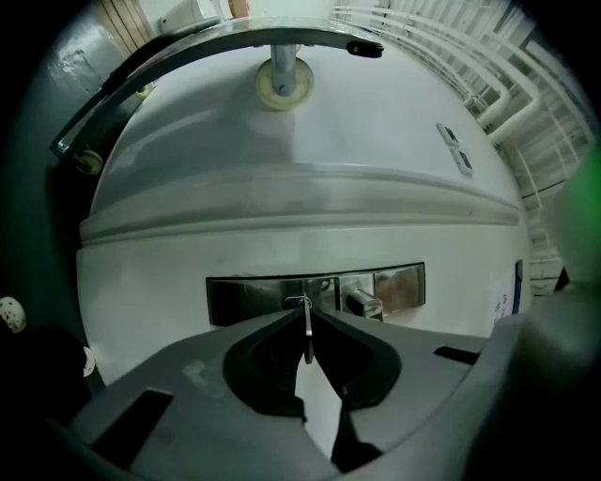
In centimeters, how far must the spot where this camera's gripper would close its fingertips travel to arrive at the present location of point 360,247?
11.0

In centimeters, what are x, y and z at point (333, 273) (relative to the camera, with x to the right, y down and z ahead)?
(3.9, 4.2, 17.3)

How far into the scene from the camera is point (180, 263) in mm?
179

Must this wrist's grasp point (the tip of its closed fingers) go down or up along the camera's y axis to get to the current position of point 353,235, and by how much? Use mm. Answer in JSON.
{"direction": "up", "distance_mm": 60}

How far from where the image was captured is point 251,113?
0.251 metres

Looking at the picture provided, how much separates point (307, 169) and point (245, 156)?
0.118 metres

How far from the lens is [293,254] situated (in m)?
0.180

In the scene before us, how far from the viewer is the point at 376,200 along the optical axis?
0.203 meters

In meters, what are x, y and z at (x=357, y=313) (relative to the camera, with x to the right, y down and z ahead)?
(0.058, 0.078, 0.136)

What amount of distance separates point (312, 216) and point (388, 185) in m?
0.143

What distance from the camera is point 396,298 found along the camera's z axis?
16.6cm

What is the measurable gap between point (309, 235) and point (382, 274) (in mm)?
110

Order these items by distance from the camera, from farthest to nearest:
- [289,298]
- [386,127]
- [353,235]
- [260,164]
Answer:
1. [386,127]
2. [260,164]
3. [353,235]
4. [289,298]

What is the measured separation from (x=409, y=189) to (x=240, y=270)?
0.988ft

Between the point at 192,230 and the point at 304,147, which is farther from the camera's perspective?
the point at 304,147

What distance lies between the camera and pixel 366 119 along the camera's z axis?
0.818 ft

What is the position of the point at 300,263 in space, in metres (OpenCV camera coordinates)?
(-0.002, 0.030, 0.178)

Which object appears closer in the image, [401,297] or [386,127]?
[401,297]

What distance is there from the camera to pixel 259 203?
0.197 metres

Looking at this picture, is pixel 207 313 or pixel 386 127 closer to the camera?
pixel 207 313

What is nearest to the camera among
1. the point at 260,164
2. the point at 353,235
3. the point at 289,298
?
the point at 289,298

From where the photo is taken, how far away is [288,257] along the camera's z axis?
179mm

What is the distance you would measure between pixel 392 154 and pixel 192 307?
44.3 cm

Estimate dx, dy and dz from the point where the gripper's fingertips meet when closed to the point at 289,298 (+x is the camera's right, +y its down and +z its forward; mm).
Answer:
(-23, 17, 53)

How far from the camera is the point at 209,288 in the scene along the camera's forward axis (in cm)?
16.7

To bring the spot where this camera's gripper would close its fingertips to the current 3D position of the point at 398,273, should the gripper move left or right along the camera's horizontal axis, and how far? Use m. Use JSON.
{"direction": "right", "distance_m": 0.124}

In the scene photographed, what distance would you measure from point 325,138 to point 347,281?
25.3 cm
